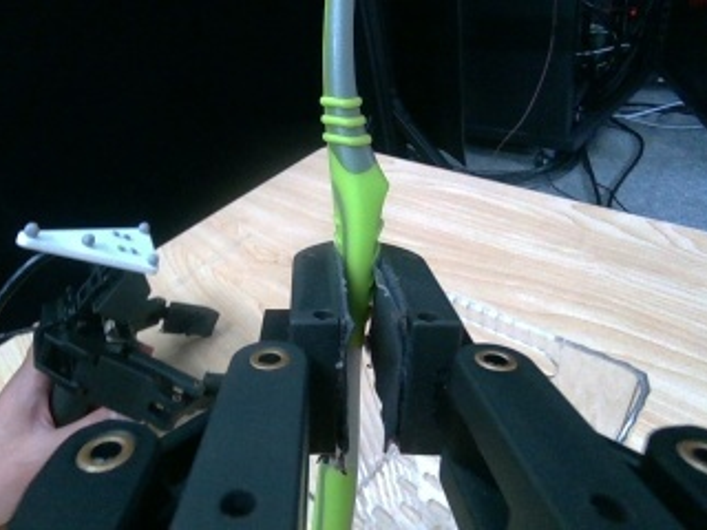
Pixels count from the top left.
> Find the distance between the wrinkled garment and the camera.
No wrinkled garment in view
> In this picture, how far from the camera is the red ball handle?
Red ball handle not visible
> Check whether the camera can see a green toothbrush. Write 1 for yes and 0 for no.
1
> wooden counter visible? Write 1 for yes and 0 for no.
1
